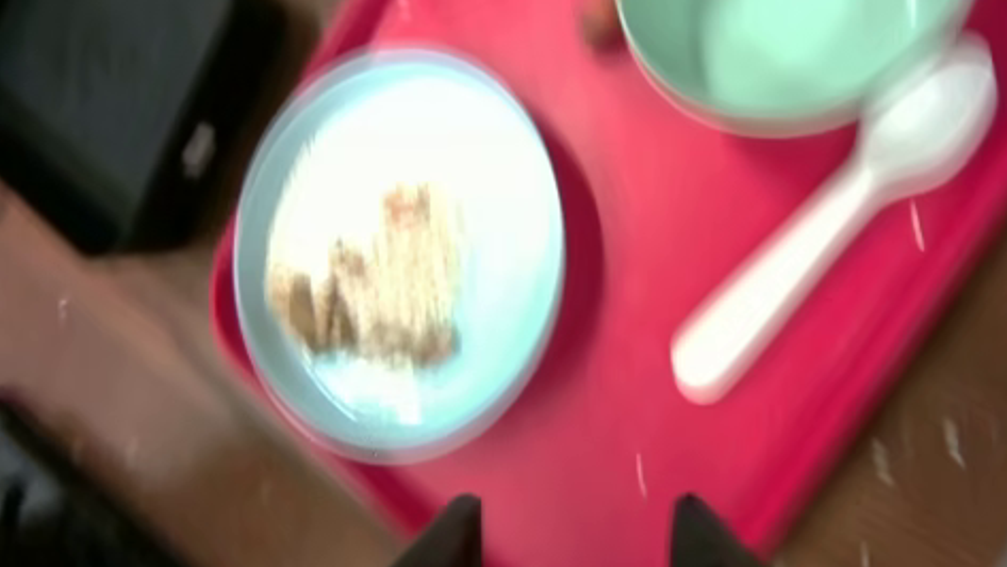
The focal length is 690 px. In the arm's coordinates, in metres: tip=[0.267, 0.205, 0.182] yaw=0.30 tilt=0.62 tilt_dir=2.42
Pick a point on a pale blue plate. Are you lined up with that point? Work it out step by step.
Pale blue plate: at (424, 118)
Where the gripper would land if lowered straight down: (748, 404)
Gap right in the picture ~ -0.146 m
Gap up in the picture ~ 0.129 m
Picture right, in the arm's axes = (cos(yaw), sin(yaw)) = (cos(0.30), sin(0.30)) = (0.955, 0.296)
Picture up, in the arm's axes = (-sin(yaw), cos(yaw)) = (-0.296, 0.955)
Move = gap right * picture right + gap up * picture up = -0.146 * (0.955, 0.296) + 0.129 * (-0.296, 0.955) = (-0.178, 0.080) m
Goal = tip + move = (0.267, 0.205) + (-0.178, 0.080) = (0.089, 0.285) m
Distance to move = sqrt((-0.178)**2 + 0.080**2) = 0.195 m
Lined up (within 0.02 m)? 0.195 >= 0.02, so no
